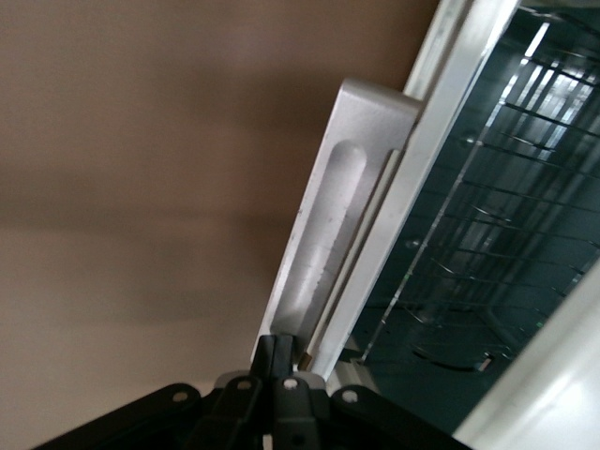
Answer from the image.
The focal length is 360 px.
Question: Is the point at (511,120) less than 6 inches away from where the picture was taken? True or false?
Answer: False

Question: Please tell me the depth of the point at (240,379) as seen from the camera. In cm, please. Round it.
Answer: 11

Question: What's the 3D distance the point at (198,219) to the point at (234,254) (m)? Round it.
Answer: 0.05

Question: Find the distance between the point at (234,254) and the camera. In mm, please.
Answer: 316

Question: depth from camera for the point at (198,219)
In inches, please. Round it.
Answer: 11

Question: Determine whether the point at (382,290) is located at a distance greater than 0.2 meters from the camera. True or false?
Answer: True

